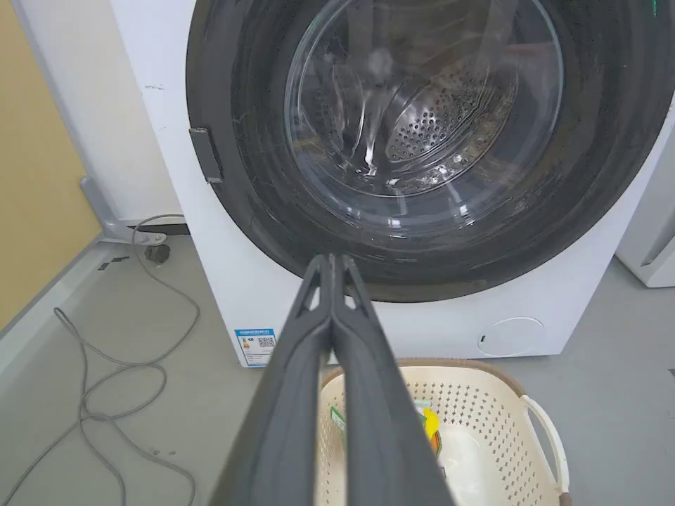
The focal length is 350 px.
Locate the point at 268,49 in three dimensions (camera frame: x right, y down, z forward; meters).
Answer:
(-0.070, -0.204, 0.334)

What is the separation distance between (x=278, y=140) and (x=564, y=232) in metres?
0.367

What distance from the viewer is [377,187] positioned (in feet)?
1.537

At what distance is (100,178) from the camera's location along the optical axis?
3.233 feet

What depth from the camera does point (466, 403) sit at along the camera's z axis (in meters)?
0.533

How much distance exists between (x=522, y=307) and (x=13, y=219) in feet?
3.526

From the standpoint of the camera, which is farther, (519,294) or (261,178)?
(519,294)

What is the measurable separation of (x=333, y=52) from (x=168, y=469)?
2.207ft

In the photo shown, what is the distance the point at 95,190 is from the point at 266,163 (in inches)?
33.10

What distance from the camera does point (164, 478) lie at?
55.6 cm

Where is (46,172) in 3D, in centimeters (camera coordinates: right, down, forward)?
(-72.8, -20.1, 82.5)

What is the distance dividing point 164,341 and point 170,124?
0.571 meters

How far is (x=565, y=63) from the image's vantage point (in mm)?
337

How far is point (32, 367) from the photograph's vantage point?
0.756m

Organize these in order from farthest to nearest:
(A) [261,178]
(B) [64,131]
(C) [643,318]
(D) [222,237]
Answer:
(B) [64,131], (C) [643,318], (D) [222,237], (A) [261,178]

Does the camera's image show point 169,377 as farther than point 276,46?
Yes

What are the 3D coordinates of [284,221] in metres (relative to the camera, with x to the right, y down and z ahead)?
(-0.069, -0.040, 0.435)

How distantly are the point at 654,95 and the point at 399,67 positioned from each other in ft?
0.837

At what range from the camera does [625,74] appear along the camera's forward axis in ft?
1.018

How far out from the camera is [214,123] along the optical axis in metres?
0.358

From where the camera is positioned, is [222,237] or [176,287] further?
[176,287]

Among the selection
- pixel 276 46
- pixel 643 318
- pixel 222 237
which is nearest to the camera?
pixel 276 46

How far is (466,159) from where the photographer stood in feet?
1.443
